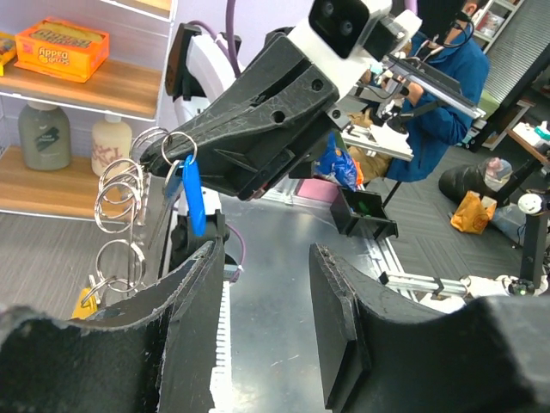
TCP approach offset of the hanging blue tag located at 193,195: 0.039 metres.
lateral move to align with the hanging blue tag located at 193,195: 0.040 metres left.
